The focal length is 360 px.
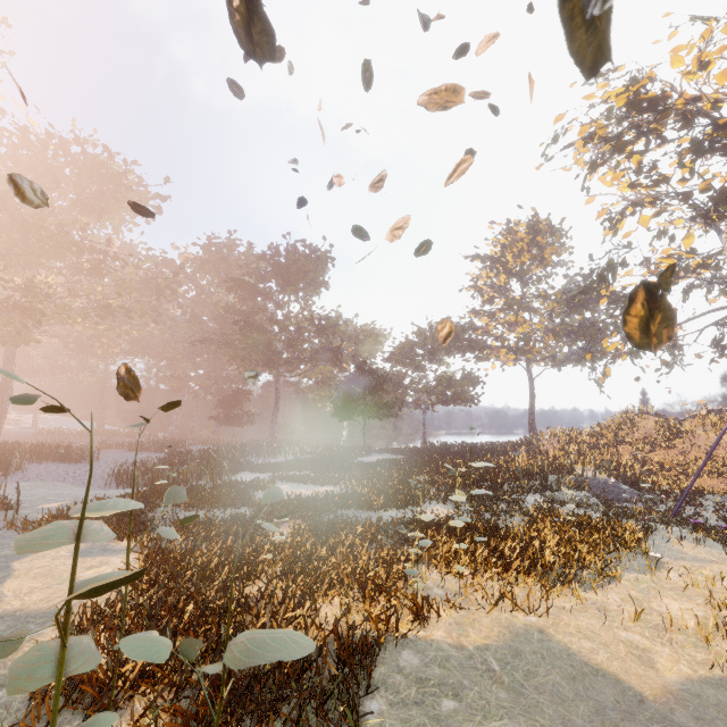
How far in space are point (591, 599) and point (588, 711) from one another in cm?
287

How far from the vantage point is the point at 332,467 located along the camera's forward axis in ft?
77.2

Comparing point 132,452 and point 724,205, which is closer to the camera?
point 724,205

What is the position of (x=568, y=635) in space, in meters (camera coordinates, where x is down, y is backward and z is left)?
(4.10, -5.48, -3.09)

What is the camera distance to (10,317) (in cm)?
2970

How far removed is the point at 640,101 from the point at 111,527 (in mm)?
29804

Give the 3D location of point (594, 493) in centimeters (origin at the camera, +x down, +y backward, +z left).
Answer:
(707, -1975, -1256)

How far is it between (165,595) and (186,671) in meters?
2.33

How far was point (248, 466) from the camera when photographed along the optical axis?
24.7m

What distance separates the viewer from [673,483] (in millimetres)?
22797

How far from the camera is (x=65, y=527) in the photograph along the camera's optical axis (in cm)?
200

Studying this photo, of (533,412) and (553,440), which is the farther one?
(533,412)

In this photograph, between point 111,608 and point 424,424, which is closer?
point 111,608

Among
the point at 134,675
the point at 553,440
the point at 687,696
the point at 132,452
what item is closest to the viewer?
the point at 134,675

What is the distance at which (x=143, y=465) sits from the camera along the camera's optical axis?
25703 millimetres

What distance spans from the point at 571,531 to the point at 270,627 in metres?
7.76

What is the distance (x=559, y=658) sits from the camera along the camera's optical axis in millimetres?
4973

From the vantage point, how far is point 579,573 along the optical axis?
756 centimetres

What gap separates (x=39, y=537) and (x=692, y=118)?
32.2 metres

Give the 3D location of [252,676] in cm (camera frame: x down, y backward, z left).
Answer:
(345, -401, 122)

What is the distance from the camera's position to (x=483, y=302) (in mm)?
55719

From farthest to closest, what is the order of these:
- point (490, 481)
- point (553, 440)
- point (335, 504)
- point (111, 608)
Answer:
point (553, 440) > point (490, 481) > point (335, 504) > point (111, 608)

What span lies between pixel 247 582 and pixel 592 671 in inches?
224
